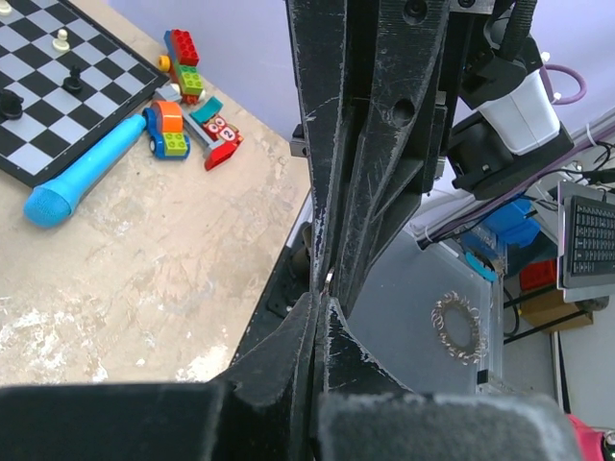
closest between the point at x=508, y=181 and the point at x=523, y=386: the point at x=508, y=181
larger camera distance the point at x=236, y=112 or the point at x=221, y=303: the point at x=236, y=112
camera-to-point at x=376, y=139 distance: 14.8cm
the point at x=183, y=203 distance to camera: 68.2cm
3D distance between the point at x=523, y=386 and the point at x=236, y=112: 228.1cm
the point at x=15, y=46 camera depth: 62.7cm
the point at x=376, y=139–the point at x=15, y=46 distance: 69.2cm
